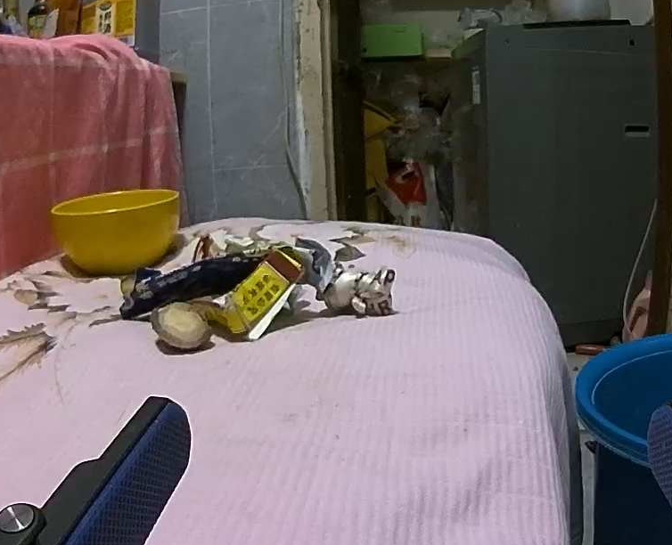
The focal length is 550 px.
### Tell me how far it is between the spot at pixel (599, 440) and the spot at pixel (61, 467). Give it in centimeters.
About 32.9 centimeters.

### Let me know the depth of the spot at pixel (426, 353). Give it in centimeters.
About 28.0 centimeters.

### Need depth of the spot at pixel (599, 440) from the camera. Give it in centimeters.
About 33.8 centimeters.

### Looking at this photo, is the spot at pixel (61, 467) or the spot at pixel (413, 7) farther from where the picture was taken?
The spot at pixel (413, 7).

### How much farther than the spot at pixel (341, 246) is the spot at pixel (69, 187) from the camera in centimeters?
About 11.3 centimeters.

### depth from camera for the spot at pixel (552, 328)
Give it in centimeters.
About 31.7 centimeters.

### Estimate how far the spot at pixel (552, 328) lies from the spot at pixel (426, 353) in the physical scene. Give it in centimeters.
About 9.3 centimeters.

